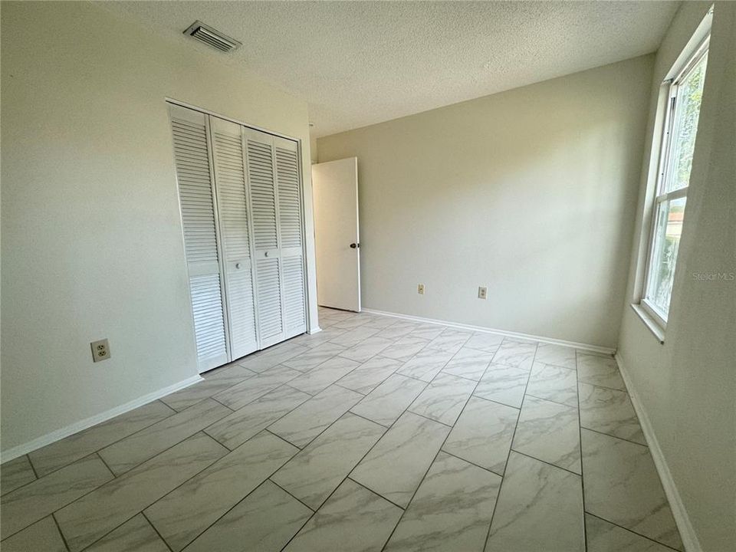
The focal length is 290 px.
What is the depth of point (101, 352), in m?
1.717
